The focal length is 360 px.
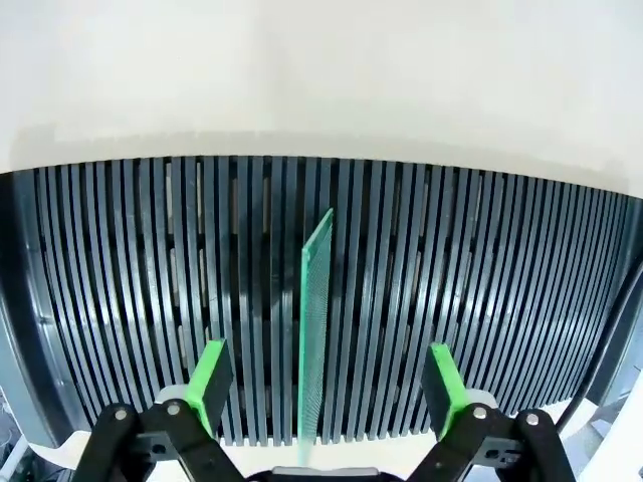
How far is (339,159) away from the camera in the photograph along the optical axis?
0.549ft

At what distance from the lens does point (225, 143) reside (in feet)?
0.580

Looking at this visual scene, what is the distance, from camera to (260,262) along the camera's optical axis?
0.175 m

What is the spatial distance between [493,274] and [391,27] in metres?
0.153

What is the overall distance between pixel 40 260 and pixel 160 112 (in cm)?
10.6

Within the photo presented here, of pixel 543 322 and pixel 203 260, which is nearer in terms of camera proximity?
pixel 203 260

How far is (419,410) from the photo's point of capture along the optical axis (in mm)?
218

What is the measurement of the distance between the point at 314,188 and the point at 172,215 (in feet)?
0.235

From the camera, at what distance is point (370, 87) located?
0.177 metres

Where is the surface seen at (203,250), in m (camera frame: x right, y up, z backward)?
(-0.058, 0.000, -0.173)

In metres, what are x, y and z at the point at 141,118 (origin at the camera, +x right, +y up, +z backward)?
(-0.096, 0.071, -0.167)

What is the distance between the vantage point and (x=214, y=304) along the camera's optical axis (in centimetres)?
17.8

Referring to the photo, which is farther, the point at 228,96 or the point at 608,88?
the point at 608,88

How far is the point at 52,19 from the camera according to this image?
13.7 centimetres

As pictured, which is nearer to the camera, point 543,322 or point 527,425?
point 527,425

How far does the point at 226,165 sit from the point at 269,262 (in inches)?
2.07

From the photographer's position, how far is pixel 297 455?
0.773ft

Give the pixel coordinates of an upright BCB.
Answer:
[313, 302]
